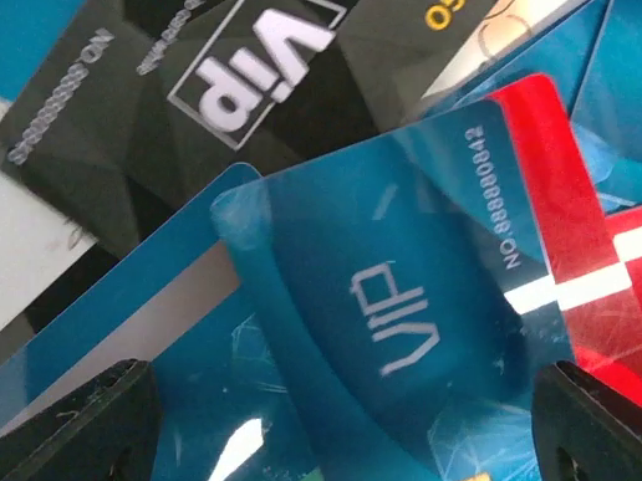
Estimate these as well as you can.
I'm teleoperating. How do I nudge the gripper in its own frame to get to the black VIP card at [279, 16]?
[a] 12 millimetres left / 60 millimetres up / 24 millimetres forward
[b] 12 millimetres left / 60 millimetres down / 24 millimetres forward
a
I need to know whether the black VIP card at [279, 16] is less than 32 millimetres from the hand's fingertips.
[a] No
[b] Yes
a
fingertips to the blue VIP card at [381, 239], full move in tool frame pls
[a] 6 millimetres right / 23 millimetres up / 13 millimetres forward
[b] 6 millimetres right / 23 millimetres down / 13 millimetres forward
a
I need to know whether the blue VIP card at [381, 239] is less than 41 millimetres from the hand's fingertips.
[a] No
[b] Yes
b
